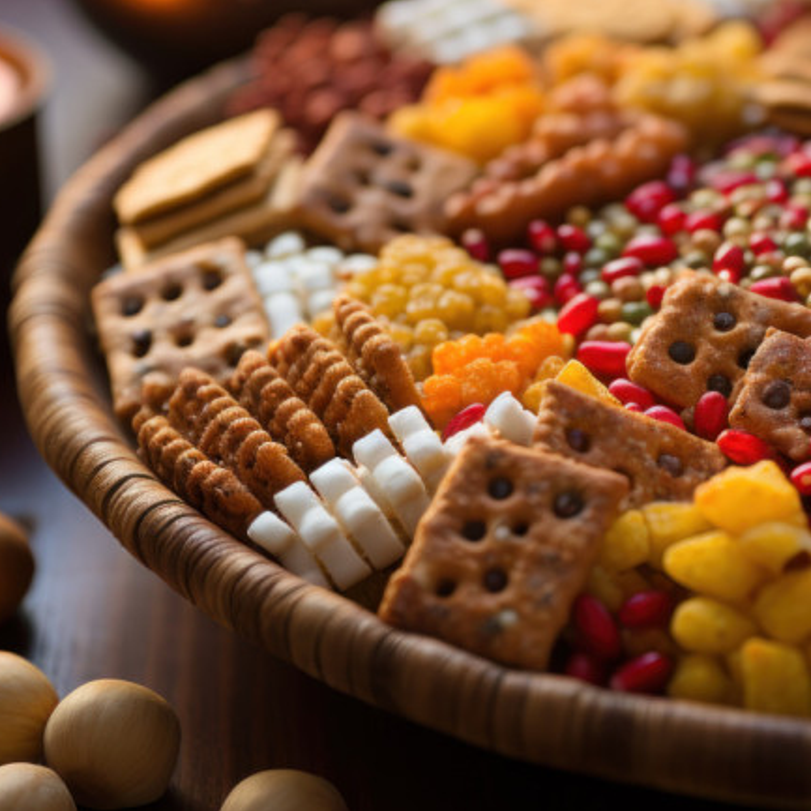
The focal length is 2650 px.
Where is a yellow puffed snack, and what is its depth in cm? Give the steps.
Pixel: (750, 499)
Opposite edges: (695, 499), (800, 499)
Size in pixels = 800 - 695 = 105 px
Real size ≈ 2.2 cm
Distance = focal length · real size / size in pixels = 2650 · 2.2 / 105 = 55.5 cm
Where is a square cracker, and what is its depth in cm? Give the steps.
Pixel: (504, 551)
Opposite edges: (431, 634), (579, 463)
Size in pixels = √((579 - 431)² + (634 - 463)²) = 226 px
Real size ≈ 4.8 cm
Distance = focal length · real size / size in pixels = 2650 · 4.8 / 226 = 56.3 cm
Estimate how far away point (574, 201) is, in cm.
71.6
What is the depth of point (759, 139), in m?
0.741
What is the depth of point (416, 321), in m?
0.655
